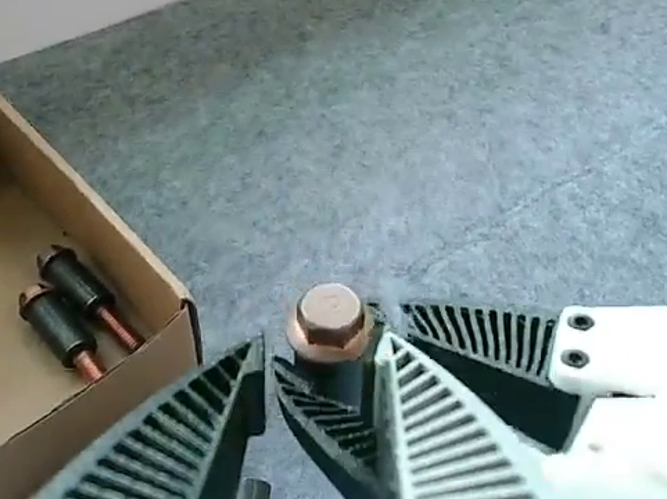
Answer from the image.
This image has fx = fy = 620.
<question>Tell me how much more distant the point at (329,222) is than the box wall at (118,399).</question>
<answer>roughly 11.3 centimetres</answer>
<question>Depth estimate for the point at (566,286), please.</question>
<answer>roughly 33.8 centimetres</answer>
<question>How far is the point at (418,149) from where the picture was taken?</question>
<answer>roughly 39.0 centimetres</answer>
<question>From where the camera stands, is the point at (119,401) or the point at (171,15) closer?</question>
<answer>the point at (119,401)</answer>
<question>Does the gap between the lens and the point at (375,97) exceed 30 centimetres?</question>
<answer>yes</answer>
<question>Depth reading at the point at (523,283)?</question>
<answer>roughly 33.6 centimetres</answer>
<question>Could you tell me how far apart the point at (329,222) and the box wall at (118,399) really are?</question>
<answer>roughly 15.6 centimetres</answer>
